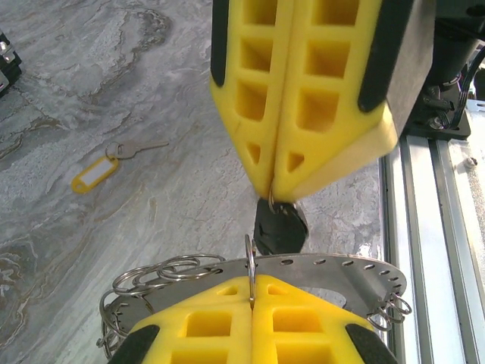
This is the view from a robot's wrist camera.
Operator: How long is a straight line from the fingertips to the yellow tag @ (95, 173) in m? Tell me briefly.
Robot: Something like 0.243 meters.
